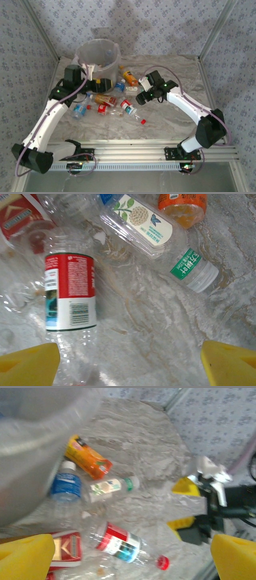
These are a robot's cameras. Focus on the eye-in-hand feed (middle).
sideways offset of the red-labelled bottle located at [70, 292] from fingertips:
0.068 m left
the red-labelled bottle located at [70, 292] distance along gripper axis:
0.092 m
